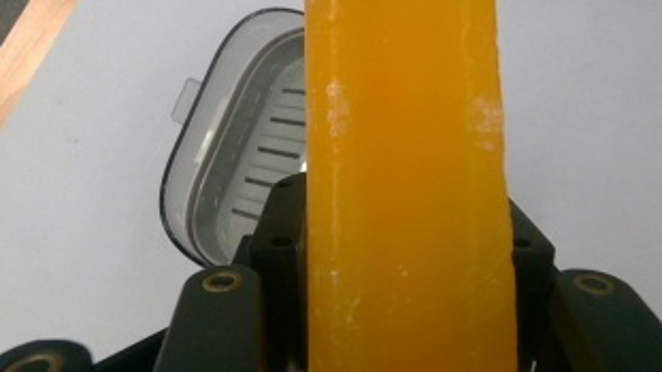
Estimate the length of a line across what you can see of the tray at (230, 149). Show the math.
Real span ≈ 12.2 cm
Edge pixels: (196, 260), (295, 11)
Apparent span = √((295 − 196)² + (260 − 11)²) = 268 px
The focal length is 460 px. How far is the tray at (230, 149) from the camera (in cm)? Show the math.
Distance = focal length × real span ÷ apparent span = 460 × 12.2 ÷ 268 = 20.9 cm
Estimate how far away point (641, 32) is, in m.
0.234
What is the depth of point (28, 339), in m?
0.251
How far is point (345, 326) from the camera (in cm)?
7.3
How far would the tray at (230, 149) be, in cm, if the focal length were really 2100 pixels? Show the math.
Distance = focal length × real span ÷ apparent span = 2100 × 12.2 ÷ 268 = 95.6 cm
